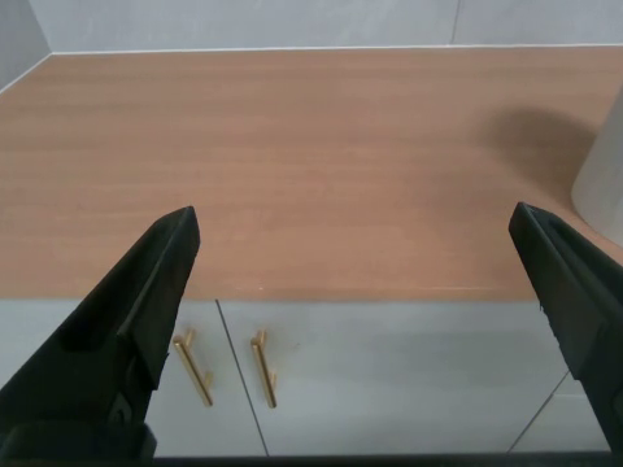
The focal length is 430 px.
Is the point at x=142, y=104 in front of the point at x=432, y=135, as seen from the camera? no
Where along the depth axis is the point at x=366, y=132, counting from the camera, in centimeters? ~57.7cm
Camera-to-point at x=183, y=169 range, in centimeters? ~53.1cm
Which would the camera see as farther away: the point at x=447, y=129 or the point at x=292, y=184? the point at x=447, y=129
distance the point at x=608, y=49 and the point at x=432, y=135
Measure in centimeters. ~50.4cm
